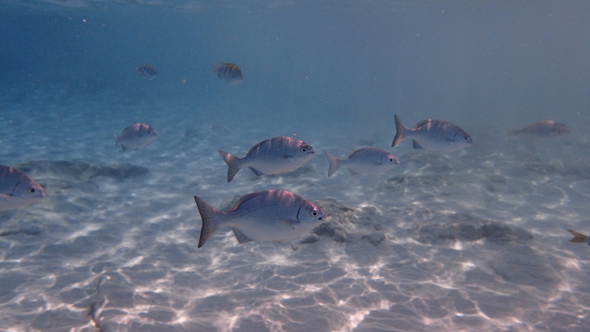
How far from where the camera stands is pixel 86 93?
3505 cm

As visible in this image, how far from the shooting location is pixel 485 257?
646 cm

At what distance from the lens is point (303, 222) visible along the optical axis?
353 centimetres

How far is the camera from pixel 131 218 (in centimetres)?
882

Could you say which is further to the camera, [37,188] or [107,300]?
[107,300]

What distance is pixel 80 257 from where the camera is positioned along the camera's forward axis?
6773 millimetres

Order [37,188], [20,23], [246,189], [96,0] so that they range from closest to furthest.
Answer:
[37,188] < [246,189] < [96,0] < [20,23]

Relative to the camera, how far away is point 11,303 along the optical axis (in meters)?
5.09

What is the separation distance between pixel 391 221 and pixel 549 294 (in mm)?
3437

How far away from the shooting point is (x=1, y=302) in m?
5.11

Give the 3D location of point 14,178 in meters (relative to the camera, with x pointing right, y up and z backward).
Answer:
(-3.45, -0.15, -4.21)

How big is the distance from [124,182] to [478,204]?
37.6ft

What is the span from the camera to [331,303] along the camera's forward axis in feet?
16.9

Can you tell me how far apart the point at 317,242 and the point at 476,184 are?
723cm

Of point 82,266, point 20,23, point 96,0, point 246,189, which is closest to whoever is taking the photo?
point 82,266

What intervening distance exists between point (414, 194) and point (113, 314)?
27.1 feet

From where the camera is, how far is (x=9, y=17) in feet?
204

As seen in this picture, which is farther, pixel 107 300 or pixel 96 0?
pixel 96 0

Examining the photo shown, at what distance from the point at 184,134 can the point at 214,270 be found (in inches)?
608

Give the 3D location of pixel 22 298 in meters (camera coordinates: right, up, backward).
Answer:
(-4.14, -2.02, -5.21)

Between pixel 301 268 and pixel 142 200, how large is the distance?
20.1 feet

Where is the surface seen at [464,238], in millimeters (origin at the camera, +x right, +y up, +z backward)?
(3689, -1572, -7150)

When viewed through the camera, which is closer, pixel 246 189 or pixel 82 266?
pixel 82 266
